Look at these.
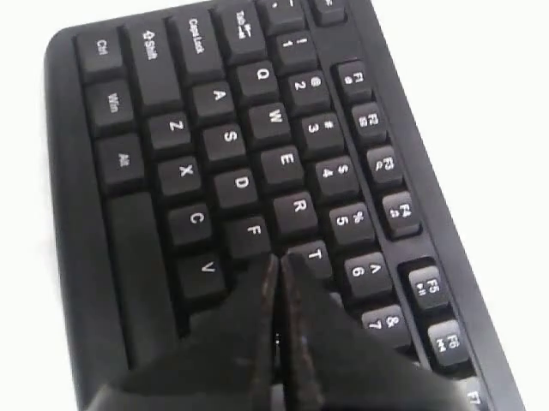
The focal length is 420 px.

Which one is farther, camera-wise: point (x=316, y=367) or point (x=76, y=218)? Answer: point (x=76, y=218)
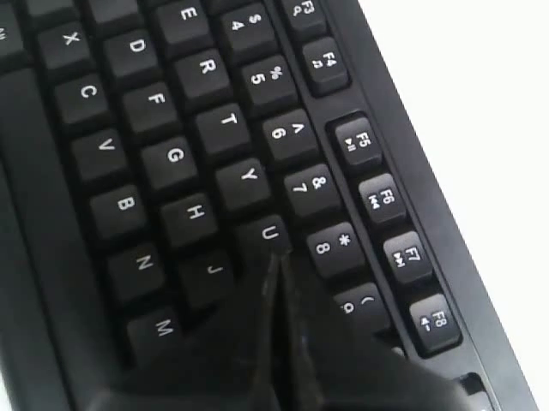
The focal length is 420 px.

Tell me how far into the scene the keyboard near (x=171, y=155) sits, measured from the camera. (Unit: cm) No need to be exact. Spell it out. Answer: thirteen centimetres
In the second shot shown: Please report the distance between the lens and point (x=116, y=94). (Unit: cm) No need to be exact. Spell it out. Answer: thirteen centimetres
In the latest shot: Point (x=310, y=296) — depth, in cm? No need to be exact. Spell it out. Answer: nine centimetres
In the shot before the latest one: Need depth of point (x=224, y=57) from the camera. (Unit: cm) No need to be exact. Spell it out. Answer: seventeen centimetres
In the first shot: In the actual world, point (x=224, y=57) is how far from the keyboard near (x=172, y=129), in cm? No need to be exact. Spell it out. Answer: four centimetres
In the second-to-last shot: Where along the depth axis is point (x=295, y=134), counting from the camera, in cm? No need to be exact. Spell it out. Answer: sixteen centimetres
